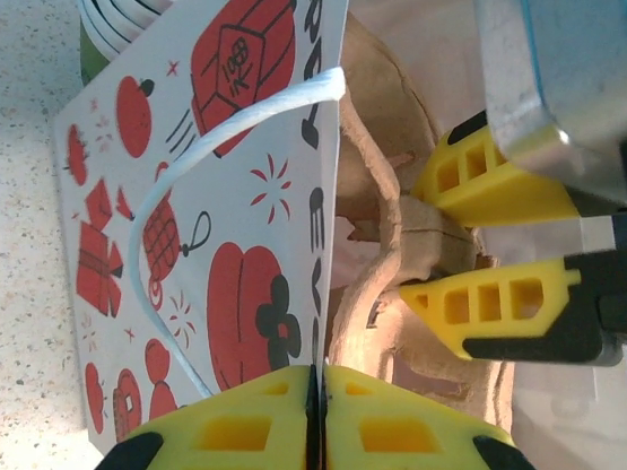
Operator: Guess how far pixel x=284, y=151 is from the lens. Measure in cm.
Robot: 11.1 cm.
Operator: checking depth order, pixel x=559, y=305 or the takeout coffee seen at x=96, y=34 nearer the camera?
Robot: Pixel x=559, y=305.
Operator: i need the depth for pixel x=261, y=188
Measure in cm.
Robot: 12.1 cm.
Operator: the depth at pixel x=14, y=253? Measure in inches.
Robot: 10.9 in.
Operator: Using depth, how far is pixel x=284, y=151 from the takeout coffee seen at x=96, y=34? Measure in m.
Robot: 0.171 m.
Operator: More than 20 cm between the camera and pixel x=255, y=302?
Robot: No.
